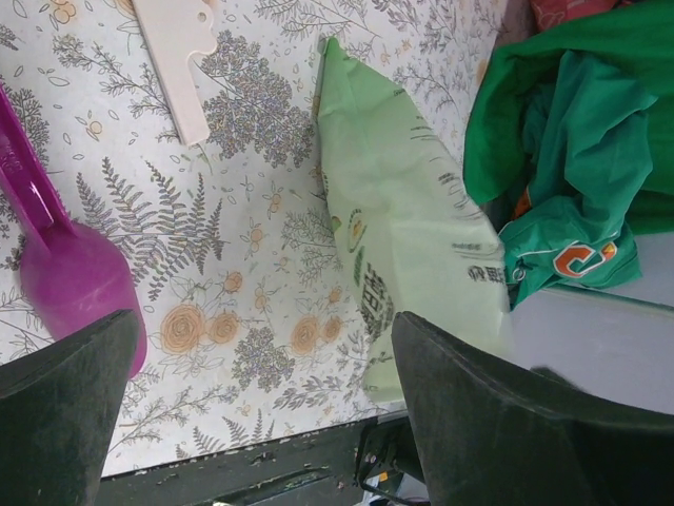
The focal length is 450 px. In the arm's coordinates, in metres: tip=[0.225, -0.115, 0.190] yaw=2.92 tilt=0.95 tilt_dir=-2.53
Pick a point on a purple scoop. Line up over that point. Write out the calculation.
Purple scoop: at (71, 274)
Going straight down, the gripper lands at: (88, 246)
Offset right in the picture ≈ -0.012 m
Offset up in the picture ≈ -0.013 m
Picture right, in the arm's axes = (cos(yaw), sin(yaw)) = (cos(2.92), sin(2.92)) = (-0.976, 0.220)
Picture up, in the arm's axes = (-sin(yaw), cos(yaw)) = (-0.220, -0.976)
Move = offset right * picture right + offset up * picture up = -0.012 * (-0.976, 0.220) + (-0.013) * (-0.220, -0.976) = (0.015, 0.010) m
Goal = tip + move = (0.225, -0.115) + (0.015, 0.010) = (0.240, -0.105) m
Distance to move = sqrt(0.015^2 + 0.010^2) = 0.018 m
Lined up before the move (within 0.02 m)? 0.018 < 0.02, so yes
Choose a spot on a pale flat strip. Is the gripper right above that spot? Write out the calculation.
Pale flat strip: at (176, 63)
Going straight down, the gripper lands at: (88, 246)
Offset right in the picture ≈ 0.075 m
Offset up in the picture ≈ 0.109 m
Picture right, in the arm's axes = (cos(yaw), sin(yaw)) = (cos(2.92), sin(2.92)) = (-0.976, 0.220)
Picture up, in the arm's axes = (-sin(yaw), cos(yaw)) = (-0.220, -0.976)
Move = offset right * picture right + offset up * picture up = 0.075 * (-0.976, 0.220) + 0.109 * (-0.220, -0.976) = (-0.097, -0.090) m
Goal = tip + move = (0.225, -0.115) + (-0.097, -0.090) = (0.128, -0.205) m
Distance to move = sqrt((-0.097)^2 + (-0.090)^2) = 0.132 m
Lined up (within 0.02 m)? 0.132 >= 0.02, so no
